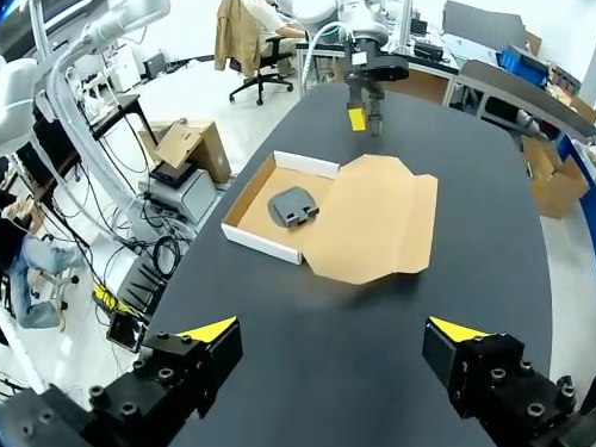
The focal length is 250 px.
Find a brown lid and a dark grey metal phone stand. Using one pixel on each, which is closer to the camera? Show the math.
Brown lid: pixel (371, 219), depth ≈ 37.9 cm
Dark grey metal phone stand: pixel (293, 203), depth ≈ 43.4 cm
Compare the depths: 37.9 < 43.4
Closer: brown lid
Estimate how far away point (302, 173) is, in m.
0.497
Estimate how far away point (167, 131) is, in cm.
113.0
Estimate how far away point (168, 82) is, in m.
2.718
